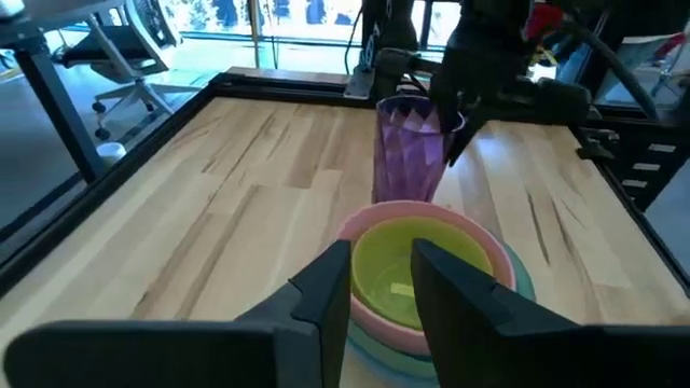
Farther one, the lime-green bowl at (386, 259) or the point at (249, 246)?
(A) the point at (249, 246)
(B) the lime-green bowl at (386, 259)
A
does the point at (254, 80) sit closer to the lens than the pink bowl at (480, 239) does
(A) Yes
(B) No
B
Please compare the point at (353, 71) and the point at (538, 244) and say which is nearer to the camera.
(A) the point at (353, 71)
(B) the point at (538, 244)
B
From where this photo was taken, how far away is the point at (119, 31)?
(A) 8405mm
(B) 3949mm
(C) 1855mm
C
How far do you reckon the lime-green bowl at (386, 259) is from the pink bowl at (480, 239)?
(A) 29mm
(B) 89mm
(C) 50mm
B
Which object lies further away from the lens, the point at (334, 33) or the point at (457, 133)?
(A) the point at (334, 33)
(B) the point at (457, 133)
A
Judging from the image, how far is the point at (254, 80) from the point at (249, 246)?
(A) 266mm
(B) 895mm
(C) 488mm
C
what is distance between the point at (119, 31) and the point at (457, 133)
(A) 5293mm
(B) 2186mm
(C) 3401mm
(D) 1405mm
B
